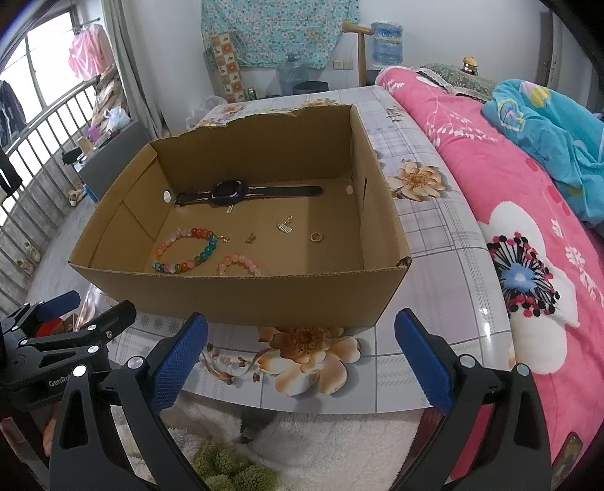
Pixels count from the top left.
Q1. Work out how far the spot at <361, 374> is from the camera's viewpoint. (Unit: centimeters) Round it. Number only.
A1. 18

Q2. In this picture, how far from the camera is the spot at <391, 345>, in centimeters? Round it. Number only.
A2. 18

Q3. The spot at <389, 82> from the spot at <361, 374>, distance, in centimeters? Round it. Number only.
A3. 82

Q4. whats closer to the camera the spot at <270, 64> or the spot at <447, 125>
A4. spot at <447, 125>

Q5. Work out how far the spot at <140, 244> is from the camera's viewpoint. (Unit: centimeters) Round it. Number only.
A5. 27

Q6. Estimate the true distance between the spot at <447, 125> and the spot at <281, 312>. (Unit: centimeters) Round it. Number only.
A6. 46

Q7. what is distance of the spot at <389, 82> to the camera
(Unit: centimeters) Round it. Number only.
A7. 59

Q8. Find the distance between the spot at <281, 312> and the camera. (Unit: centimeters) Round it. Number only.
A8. 17

